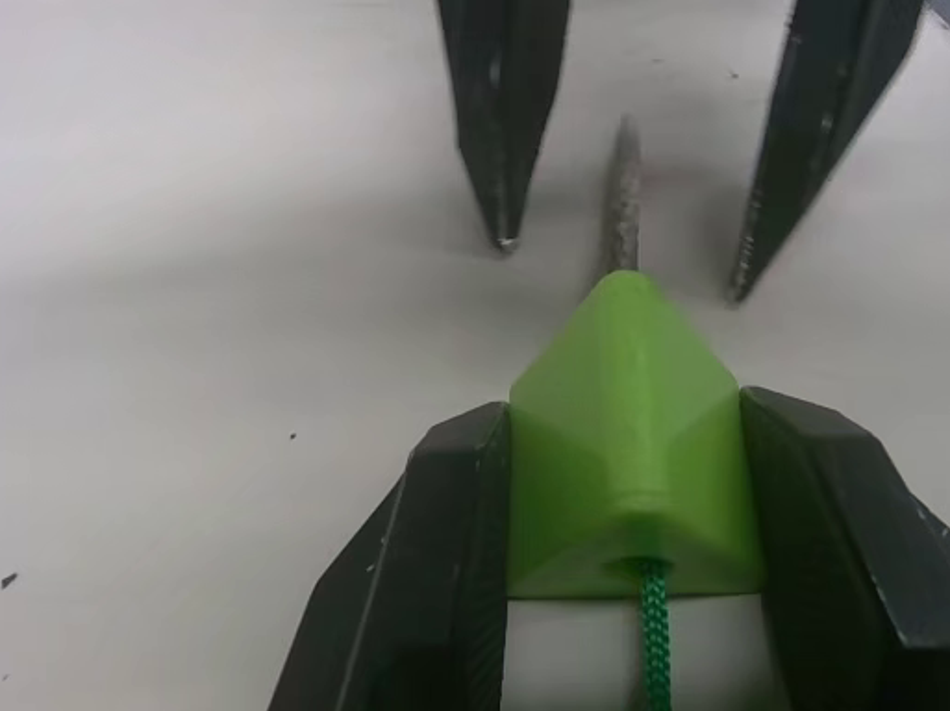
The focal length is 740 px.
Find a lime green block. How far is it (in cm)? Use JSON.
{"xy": [628, 461], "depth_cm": 7.3}
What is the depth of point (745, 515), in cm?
8.3
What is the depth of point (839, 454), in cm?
7.3
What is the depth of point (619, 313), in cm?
8.5
